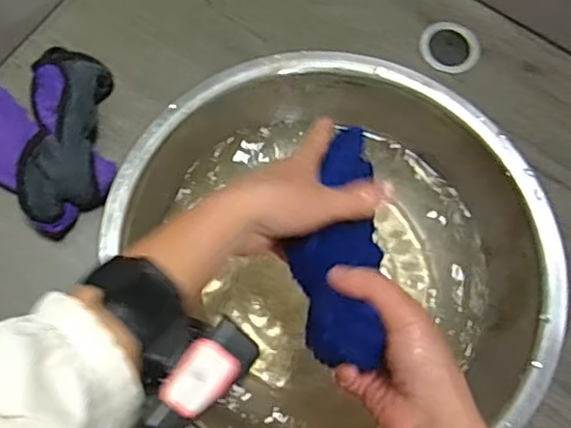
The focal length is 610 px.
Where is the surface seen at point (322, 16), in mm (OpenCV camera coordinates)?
(37, -202, 637)

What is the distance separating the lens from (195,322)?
0.323 meters

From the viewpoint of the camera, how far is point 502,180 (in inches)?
20.38

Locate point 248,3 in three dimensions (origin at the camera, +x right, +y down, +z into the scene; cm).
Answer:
(-3.8, -21.4, 62.5)

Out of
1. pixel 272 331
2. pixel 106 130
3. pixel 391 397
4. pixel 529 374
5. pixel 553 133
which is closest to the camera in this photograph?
pixel 391 397

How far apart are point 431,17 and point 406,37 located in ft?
0.114

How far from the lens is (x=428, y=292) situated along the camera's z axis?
515 millimetres

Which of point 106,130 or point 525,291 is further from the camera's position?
point 106,130

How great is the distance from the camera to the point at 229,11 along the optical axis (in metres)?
0.620

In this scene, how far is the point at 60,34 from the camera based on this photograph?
1.923 ft

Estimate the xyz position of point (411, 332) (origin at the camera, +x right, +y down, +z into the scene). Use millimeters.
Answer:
(66, 62, 334)

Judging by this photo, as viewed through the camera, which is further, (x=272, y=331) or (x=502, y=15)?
(x=502, y=15)

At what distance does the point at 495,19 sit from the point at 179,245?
47.8 cm

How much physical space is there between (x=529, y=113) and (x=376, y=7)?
0.613 feet

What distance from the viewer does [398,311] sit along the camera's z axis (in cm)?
33.8

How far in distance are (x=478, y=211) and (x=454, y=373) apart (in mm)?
232

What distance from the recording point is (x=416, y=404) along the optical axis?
32.9 centimetres

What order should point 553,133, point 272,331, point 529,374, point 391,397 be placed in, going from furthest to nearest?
point 553,133, point 272,331, point 529,374, point 391,397

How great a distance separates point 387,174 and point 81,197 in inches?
10.80

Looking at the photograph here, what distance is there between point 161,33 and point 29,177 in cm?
21.4

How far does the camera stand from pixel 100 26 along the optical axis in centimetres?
59.6

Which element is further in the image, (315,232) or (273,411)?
(273,411)

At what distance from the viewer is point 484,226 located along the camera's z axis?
527 mm
